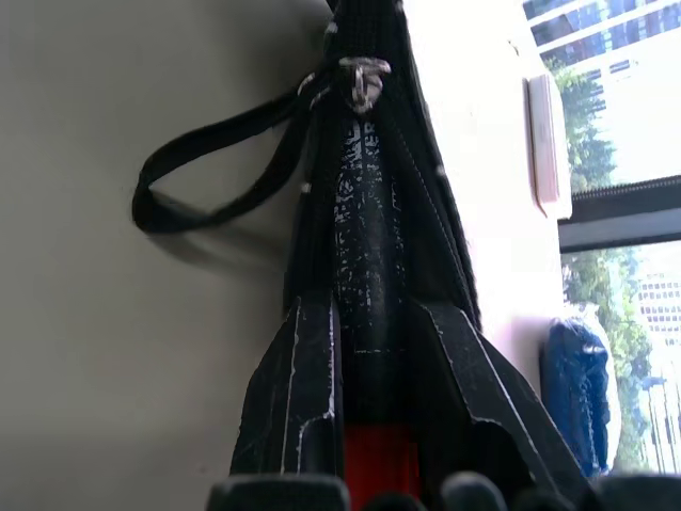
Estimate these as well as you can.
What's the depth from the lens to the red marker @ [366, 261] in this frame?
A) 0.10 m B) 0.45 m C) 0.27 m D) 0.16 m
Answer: A
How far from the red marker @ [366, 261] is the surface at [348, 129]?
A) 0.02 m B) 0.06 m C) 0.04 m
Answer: C
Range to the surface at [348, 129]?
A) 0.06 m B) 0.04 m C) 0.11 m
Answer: C
